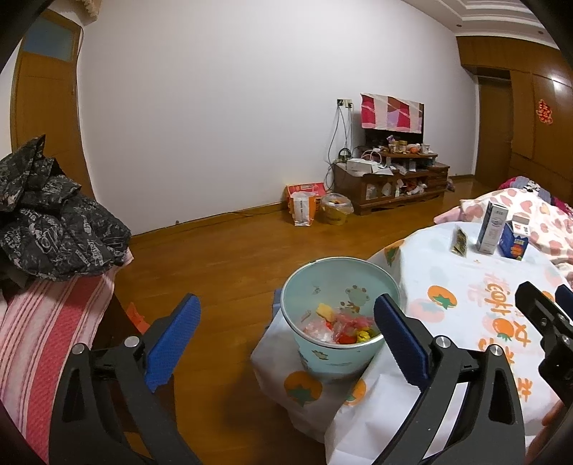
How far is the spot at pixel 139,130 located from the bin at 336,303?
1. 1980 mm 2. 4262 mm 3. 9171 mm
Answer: 1.
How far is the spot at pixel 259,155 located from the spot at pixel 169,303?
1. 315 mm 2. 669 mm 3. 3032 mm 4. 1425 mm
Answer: 4.
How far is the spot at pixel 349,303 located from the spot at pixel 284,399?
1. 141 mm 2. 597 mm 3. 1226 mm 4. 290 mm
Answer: 4.
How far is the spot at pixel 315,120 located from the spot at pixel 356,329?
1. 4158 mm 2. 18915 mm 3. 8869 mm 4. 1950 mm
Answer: 4.
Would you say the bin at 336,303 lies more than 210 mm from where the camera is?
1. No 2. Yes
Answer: 2.
